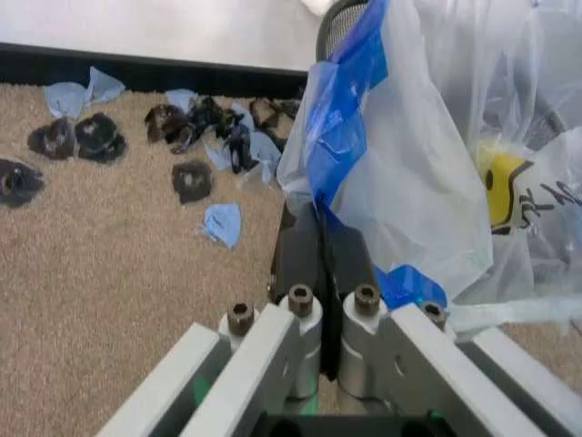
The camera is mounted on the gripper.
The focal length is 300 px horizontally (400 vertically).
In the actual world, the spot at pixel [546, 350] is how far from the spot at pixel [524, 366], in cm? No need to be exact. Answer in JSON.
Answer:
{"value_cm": 62}
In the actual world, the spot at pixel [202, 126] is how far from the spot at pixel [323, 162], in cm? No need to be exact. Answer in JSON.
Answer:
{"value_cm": 41}
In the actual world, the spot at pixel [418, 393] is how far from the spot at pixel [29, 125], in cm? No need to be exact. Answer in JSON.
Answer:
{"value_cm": 56}
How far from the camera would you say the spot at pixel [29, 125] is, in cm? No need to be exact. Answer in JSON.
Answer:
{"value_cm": 43}
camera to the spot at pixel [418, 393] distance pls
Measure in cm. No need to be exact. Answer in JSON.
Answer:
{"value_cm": 7}
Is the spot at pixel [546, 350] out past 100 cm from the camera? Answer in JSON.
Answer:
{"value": false}
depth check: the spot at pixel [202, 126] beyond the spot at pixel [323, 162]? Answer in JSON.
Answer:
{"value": true}
